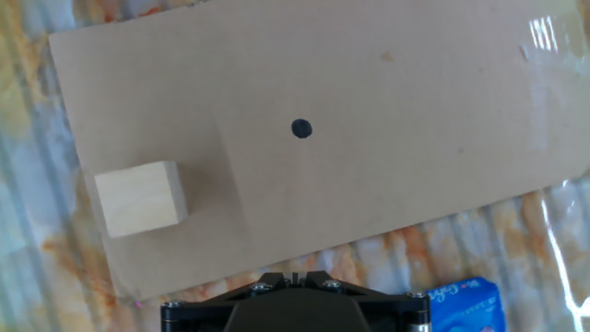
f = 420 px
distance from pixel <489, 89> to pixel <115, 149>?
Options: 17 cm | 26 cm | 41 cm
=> 41 cm
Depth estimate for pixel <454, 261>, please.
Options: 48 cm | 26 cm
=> 48 cm
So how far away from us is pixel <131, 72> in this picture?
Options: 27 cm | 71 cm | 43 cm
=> 43 cm
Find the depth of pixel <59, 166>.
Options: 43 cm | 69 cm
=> 43 cm
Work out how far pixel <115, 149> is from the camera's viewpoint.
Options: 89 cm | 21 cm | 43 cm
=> 43 cm
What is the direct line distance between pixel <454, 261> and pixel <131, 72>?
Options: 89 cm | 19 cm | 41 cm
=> 41 cm
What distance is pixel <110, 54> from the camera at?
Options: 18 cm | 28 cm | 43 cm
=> 43 cm
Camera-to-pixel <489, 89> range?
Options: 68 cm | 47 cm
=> 47 cm
